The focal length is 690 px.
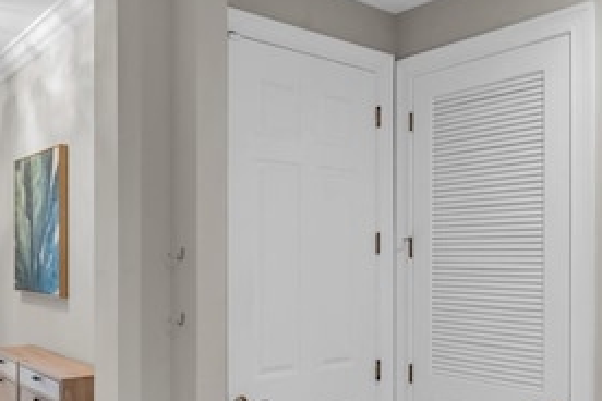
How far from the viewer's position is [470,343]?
275cm

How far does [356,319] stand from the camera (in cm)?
292

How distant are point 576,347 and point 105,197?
1689 mm

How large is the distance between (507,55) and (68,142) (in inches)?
78.3

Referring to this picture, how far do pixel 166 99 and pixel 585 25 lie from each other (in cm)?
145

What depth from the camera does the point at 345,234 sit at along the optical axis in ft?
9.50

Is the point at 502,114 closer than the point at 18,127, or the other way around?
the point at 502,114

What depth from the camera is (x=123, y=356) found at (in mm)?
2200

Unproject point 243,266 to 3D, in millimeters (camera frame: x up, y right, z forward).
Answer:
(-253, -216, 2576)

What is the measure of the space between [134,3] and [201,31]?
0.25m

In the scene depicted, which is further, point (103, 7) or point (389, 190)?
point (389, 190)

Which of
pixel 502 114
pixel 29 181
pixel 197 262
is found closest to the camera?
pixel 197 262

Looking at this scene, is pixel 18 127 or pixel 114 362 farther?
pixel 18 127

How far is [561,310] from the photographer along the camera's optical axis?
244 centimetres

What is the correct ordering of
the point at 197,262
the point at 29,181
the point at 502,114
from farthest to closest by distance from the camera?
the point at 29,181 > the point at 502,114 > the point at 197,262

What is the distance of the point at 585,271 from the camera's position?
2.37 m

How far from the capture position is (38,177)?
351cm

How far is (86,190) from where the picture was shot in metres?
3.09

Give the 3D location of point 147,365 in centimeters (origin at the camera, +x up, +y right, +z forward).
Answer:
(-54, -50, 224)

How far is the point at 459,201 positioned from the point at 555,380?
0.80 m

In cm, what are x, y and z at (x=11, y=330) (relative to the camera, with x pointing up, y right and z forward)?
(-74, -163, 386)

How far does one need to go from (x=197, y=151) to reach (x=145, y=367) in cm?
72

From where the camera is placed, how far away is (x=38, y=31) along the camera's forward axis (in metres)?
3.47
